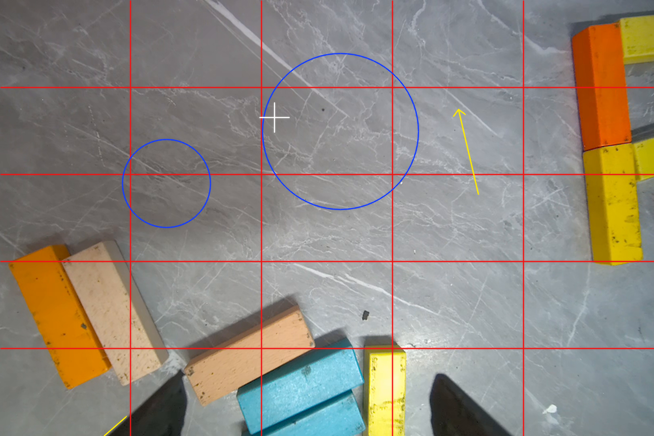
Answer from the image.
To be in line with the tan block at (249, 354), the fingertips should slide 4.3 cm to the left.
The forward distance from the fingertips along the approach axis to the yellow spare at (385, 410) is 6.4 cm.
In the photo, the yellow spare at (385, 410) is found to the right of the gripper.
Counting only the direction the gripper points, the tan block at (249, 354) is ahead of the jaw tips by 7.3 cm.
